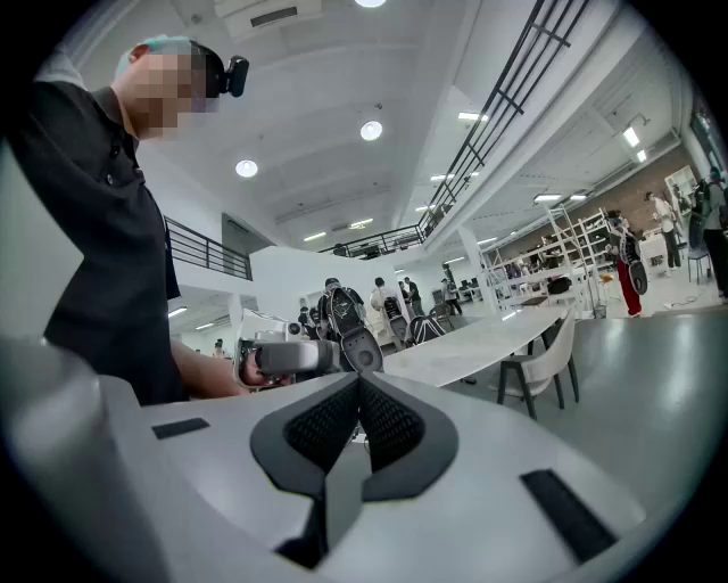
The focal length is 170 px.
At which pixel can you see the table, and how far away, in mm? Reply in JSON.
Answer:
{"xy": [479, 341], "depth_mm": 868}

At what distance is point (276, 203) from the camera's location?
5.796 metres

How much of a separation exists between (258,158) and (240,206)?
63.47 inches

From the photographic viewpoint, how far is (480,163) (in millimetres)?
2454

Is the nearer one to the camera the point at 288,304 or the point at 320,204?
the point at 288,304

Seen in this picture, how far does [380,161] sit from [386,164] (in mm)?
313

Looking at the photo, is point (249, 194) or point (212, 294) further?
point (249, 194)

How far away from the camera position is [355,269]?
4506 mm

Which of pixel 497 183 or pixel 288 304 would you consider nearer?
pixel 497 183

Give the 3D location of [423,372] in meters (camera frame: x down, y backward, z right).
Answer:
(0.404, -0.760, 0.291)

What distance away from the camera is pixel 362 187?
21.021ft

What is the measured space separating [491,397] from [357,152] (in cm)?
664.2

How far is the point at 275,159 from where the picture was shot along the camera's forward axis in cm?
409.3

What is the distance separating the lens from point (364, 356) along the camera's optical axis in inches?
59.60

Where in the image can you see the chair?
[547,358]

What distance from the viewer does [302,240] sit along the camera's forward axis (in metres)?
8.787

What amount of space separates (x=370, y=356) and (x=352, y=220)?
812.5 cm

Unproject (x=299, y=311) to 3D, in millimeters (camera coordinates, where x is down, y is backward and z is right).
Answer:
(559, -4237, -1649)

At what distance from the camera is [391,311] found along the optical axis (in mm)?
3116
